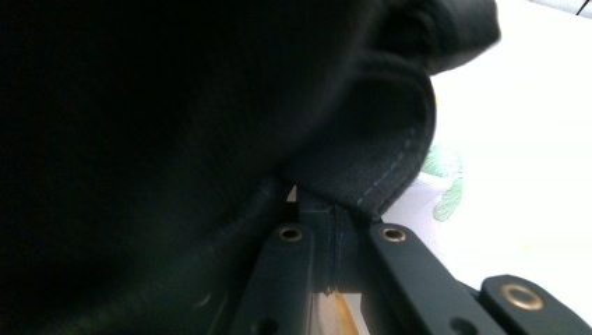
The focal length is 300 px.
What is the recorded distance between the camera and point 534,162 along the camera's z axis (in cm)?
20.9

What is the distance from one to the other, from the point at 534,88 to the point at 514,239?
0.489 feet

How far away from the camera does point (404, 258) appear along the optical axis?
0.205ft

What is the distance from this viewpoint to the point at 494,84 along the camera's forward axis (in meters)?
0.259

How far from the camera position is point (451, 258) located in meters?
0.174

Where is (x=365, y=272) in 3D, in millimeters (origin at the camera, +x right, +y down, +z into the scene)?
(17, 26, 75)

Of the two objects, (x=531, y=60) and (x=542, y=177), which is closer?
(x=542, y=177)

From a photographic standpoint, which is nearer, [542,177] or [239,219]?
[239,219]

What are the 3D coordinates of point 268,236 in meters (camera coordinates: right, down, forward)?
(-0.006, 0.016, 0.071)

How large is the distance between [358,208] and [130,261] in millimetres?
55

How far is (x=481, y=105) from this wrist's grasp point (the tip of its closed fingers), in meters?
0.205

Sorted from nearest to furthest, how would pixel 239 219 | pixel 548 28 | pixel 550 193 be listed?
pixel 239 219 < pixel 550 193 < pixel 548 28

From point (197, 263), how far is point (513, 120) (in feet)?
0.851

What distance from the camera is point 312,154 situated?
0.088 m

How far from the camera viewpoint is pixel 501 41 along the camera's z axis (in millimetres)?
293

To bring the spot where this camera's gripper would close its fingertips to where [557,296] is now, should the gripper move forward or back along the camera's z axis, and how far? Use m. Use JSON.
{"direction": "forward", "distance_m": 0.044}

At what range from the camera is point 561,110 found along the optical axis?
234mm

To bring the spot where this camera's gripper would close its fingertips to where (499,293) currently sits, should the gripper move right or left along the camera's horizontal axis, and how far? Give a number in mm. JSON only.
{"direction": "right", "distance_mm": 28}

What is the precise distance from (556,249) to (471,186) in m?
0.055

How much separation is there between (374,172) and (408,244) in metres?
0.023

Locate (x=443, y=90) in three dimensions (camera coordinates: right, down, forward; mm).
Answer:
(129, -68, 262)

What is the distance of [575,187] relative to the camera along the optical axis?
194 millimetres

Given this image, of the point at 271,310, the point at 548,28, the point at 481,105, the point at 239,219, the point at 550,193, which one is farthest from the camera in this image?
the point at 548,28

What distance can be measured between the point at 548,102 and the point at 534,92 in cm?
1.3

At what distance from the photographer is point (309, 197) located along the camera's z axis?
0.087 m

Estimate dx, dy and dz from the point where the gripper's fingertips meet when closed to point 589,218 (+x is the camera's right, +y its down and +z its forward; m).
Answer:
(0.168, 0.022, 0.068)

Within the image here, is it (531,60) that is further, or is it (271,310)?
(531,60)
